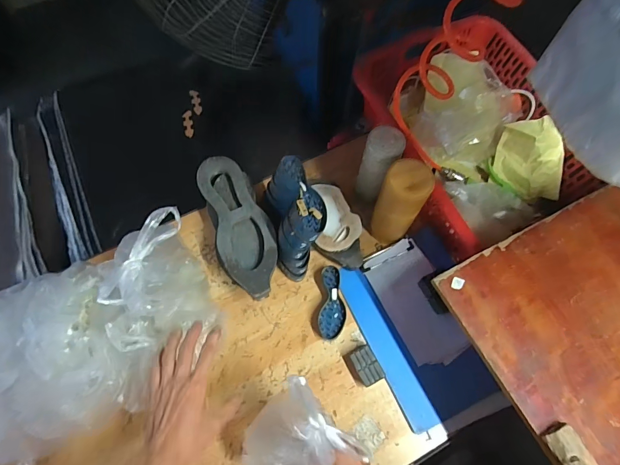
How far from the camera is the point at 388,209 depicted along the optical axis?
68.6 centimetres

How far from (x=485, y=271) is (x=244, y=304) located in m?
0.43

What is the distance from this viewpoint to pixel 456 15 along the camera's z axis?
0.80 meters

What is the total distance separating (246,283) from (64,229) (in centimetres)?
99.8

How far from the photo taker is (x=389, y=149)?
0.64 meters

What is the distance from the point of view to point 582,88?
12.92 inches

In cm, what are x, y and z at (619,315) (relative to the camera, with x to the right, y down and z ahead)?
(41.4, 11.0, 49.7)

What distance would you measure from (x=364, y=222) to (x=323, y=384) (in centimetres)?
32.4

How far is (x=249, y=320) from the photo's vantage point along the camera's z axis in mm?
709

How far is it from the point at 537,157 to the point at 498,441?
95.9cm

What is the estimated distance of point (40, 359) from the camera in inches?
21.11

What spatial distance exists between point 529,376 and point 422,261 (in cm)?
28.8

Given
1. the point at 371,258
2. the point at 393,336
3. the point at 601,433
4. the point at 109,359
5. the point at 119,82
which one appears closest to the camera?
the point at 601,433

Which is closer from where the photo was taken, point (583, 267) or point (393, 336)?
point (583, 267)

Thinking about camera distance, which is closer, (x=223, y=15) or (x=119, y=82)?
(x=223, y=15)

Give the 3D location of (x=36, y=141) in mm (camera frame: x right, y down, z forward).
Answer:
(-1038, -344, 1414)

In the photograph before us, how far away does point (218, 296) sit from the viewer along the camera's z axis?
2.408ft

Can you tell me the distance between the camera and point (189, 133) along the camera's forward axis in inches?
55.07

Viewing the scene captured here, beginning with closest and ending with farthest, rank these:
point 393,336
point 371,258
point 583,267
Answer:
point 583,267 → point 393,336 → point 371,258

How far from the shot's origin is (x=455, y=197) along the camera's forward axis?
0.72 m

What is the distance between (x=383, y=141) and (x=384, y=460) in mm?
534

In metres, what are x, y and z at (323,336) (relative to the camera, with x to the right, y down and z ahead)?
(0.024, 0.192, 0.686)
